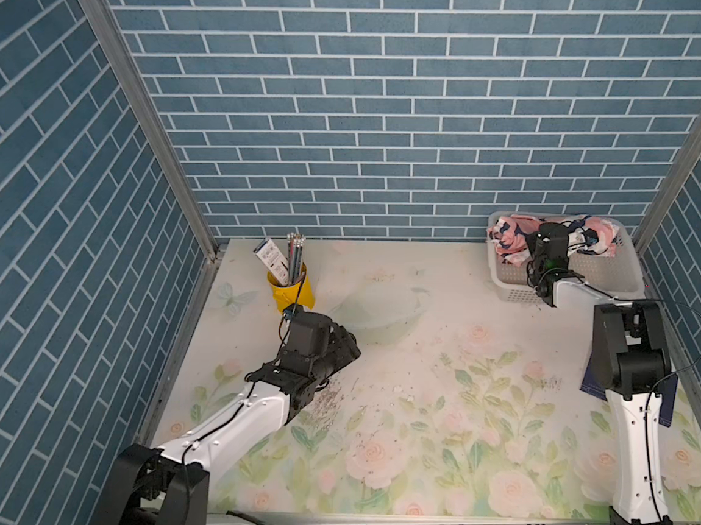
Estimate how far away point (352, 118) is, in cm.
97.8
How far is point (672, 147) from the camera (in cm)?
103.9
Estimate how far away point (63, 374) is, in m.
0.729
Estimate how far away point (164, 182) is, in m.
1.052
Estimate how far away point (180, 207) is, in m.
1.125
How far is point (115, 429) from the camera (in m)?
0.863
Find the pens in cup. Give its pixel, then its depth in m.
(295, 243), 0.999 m
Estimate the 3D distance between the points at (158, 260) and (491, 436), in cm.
82.8
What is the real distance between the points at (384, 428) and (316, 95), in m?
0.702
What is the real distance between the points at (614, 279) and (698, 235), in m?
0.204
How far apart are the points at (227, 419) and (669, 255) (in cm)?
109.4
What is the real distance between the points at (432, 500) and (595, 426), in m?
0.368
